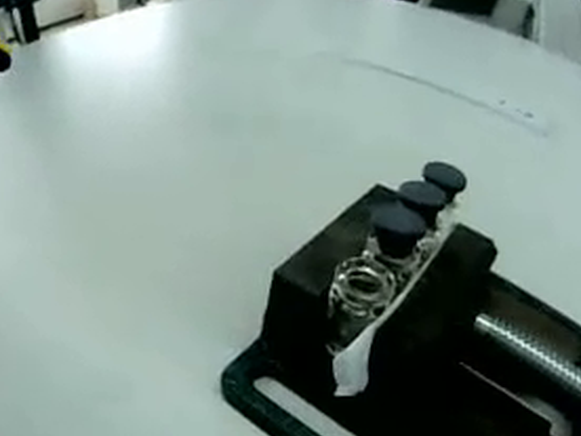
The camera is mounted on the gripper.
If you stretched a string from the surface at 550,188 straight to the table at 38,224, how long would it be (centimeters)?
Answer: 37.2
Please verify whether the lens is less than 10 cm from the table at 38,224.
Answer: nope
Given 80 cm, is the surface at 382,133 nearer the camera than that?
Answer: yep
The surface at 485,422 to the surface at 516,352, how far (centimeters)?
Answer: 2.9
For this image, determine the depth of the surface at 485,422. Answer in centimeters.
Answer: 13.2
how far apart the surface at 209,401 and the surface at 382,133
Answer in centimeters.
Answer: 26.3
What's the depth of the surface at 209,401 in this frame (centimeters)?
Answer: 15.6
